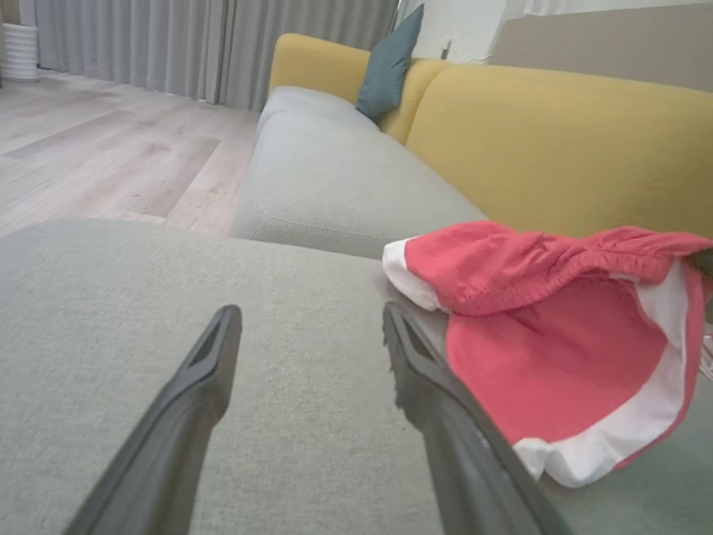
- distance from the point at 325,361 to the point at 688,472 (meters)? Tell me briefly.
- About 0.275m apart.
- What's the as-the-crow-flies distance from the point at 198,50 to the point at 268,386 (meters)? Tell me briefly.
- Straight line: 3.697m.
- Is the point at 325,361 nearer to the point the photo was taken from than the point at 552,110? Return a boolean.
- True
- How far off is the point at 198,50 from whoever took this picture (meters)? Tell me briefly.
- Roughly 3.066m.
- Looking from the camera, how much further away is the point at 688,472 than the point at 268,386 (meters)? Tell me briefly.
- The point at 688,472 is farther by 0.041m.
